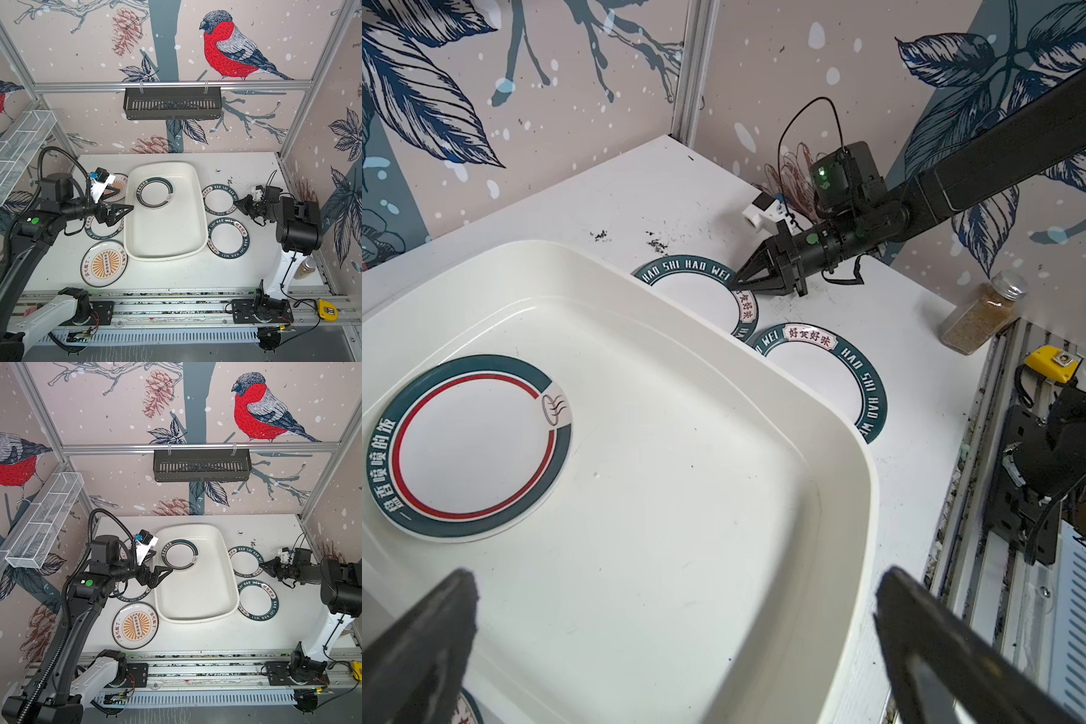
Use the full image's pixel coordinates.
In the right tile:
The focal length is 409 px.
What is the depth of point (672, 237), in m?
0.659
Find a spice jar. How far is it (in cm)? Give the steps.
Position in the image: (983, 320)
Edge pixels: (970, 299), (1000, 331)
Apparent size = sqrt((1000 - 970)**2 + (331 - 299)**2) = 44 px
Real size ~ 5.8 cm
Distance from the camera = focal length * real size / apparent size = 409 * 5.8 / 44 = 53.9 cm
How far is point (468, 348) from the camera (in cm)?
46.5
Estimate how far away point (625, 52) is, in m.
0.686
